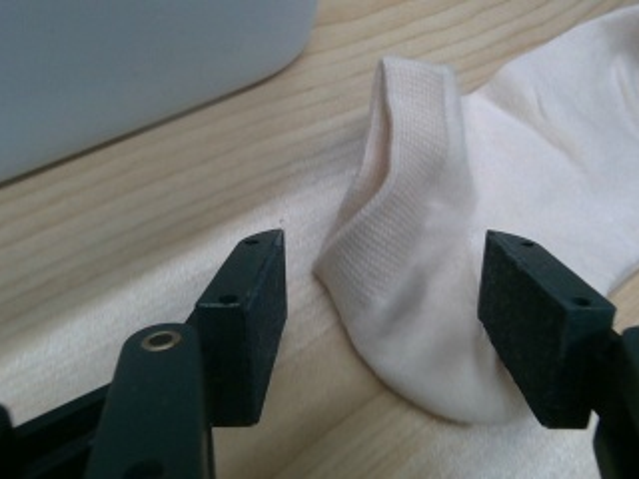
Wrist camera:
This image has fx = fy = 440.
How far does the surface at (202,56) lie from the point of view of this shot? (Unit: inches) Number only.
4.9
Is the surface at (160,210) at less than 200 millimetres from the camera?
yes
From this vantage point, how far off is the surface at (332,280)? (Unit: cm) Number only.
10.2
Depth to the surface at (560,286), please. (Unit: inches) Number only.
2.8
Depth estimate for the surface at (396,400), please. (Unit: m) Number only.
0.108
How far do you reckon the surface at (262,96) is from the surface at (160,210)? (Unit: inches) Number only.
2.1
